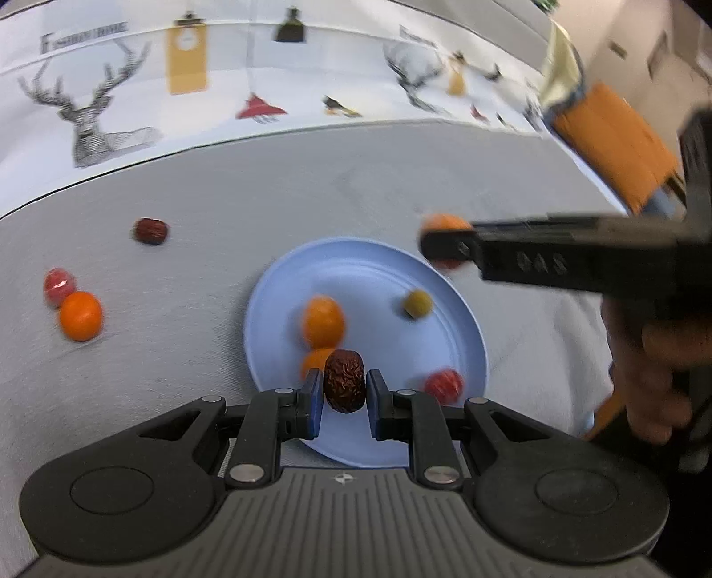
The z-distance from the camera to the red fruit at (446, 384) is 23.6 centimeters.
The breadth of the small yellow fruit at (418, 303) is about 2.5 centimeters.
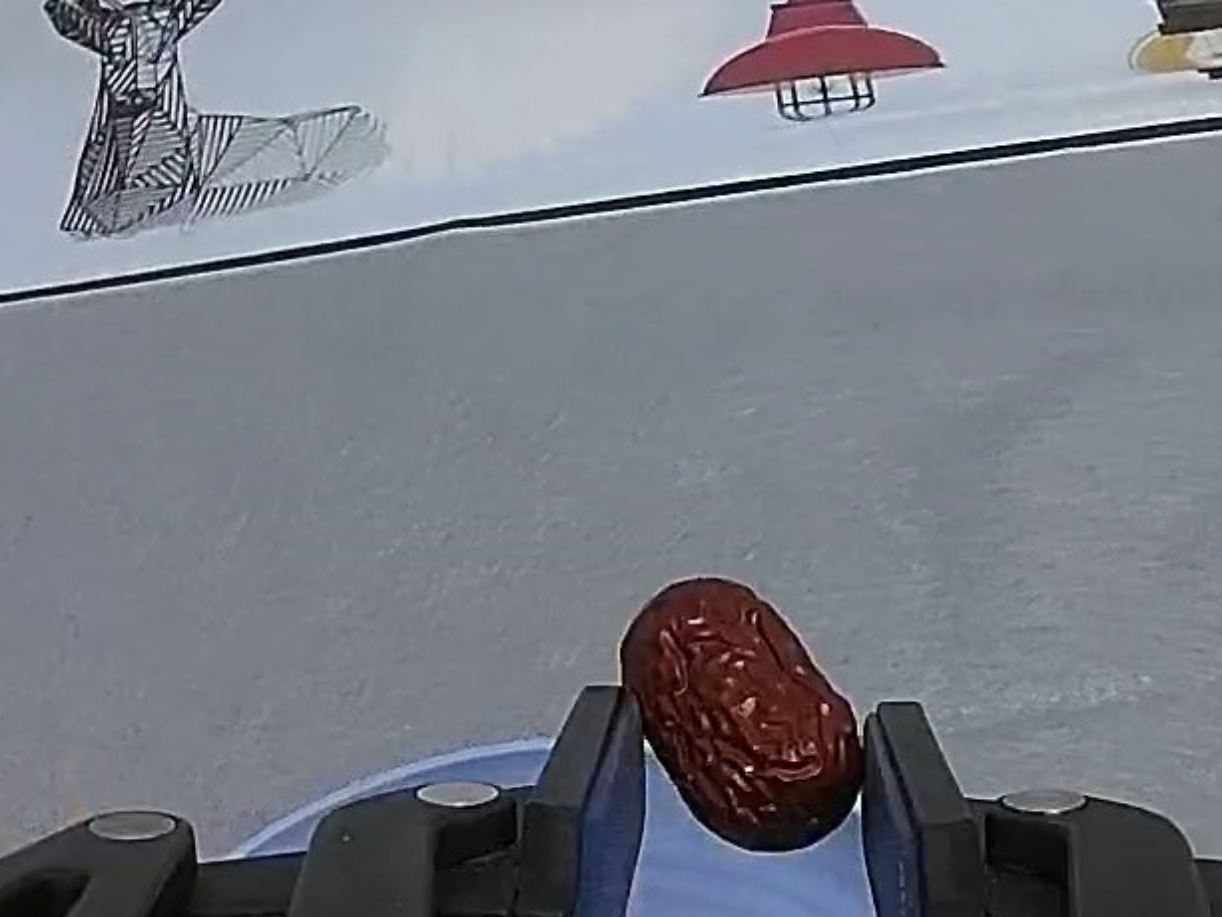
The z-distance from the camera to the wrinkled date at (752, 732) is 13.8 centimeters.
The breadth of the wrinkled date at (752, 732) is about 1.8 centimeters.
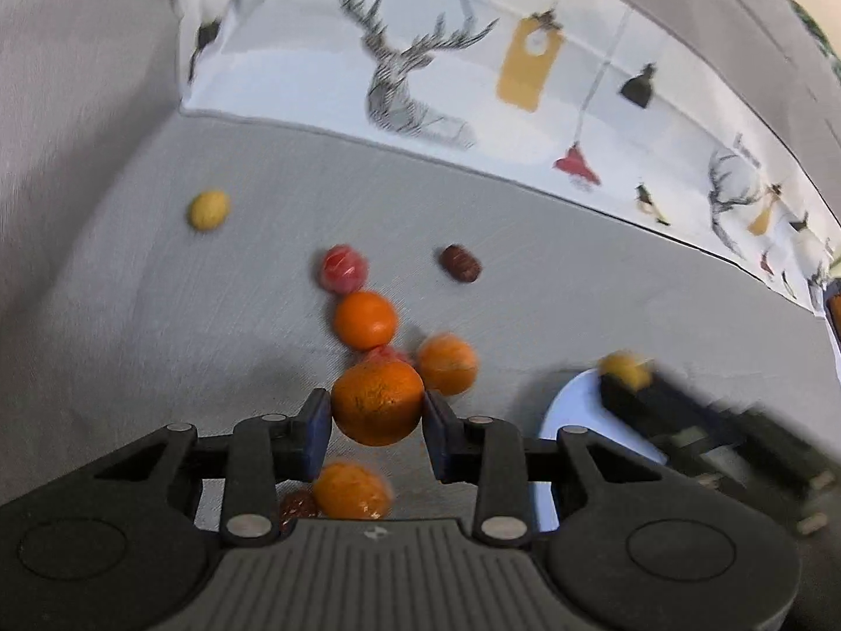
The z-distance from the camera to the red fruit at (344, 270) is 27.5 centimeters.
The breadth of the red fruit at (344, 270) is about 3.0 centimeters.
